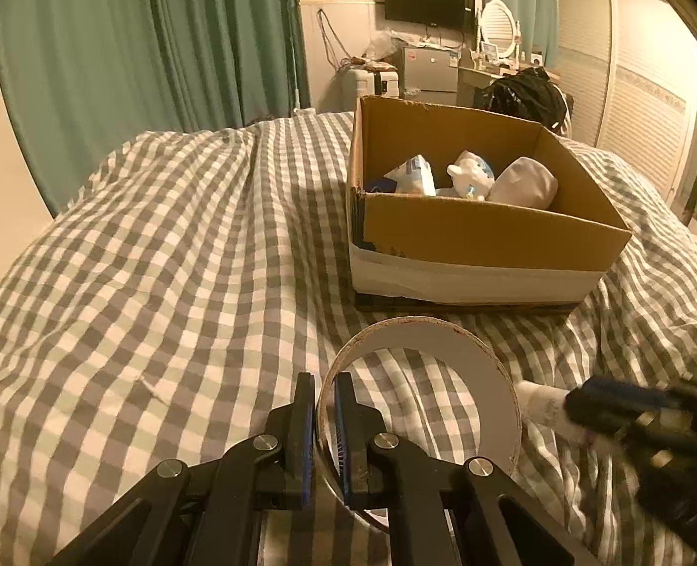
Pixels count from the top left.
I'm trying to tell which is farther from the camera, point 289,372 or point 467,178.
Point 467,178, by depth.
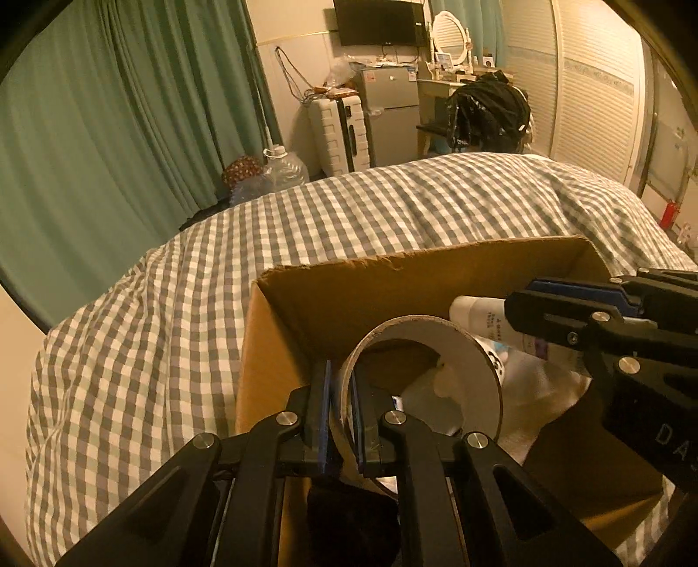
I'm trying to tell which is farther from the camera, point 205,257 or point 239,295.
Point 205,257, by depth.
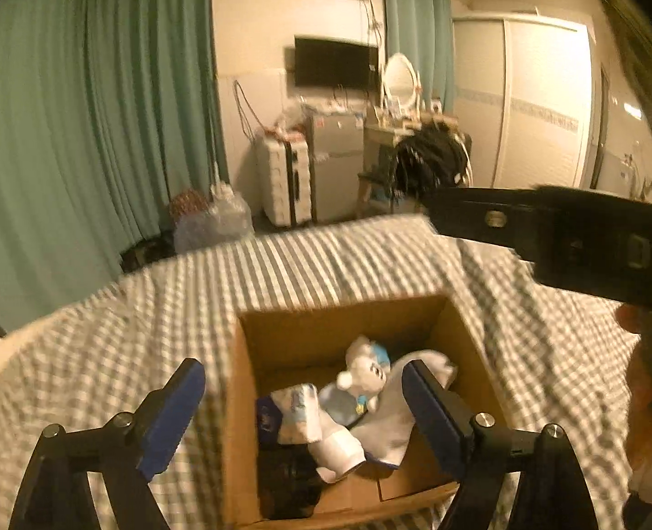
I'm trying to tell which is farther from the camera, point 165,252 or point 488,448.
Point 165,252, by depth.
